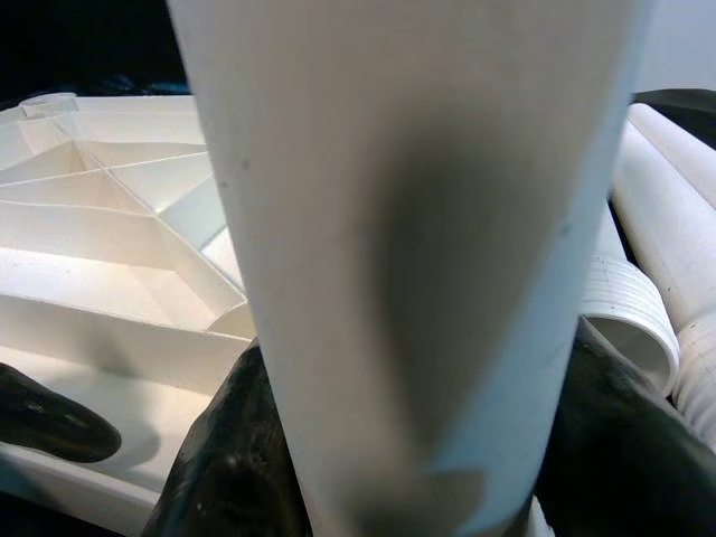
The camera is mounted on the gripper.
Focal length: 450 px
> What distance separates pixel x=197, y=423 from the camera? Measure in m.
The camera is 0.07 m from pixel x=197, y=423.
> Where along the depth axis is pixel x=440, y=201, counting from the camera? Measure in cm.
Maybe 5 cm.
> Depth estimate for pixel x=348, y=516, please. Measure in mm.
60 mm, roughly.
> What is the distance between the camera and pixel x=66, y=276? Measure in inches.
It's about 11 in away.
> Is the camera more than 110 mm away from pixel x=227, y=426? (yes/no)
No
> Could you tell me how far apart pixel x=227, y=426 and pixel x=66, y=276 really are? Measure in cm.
It's about 28 cm.
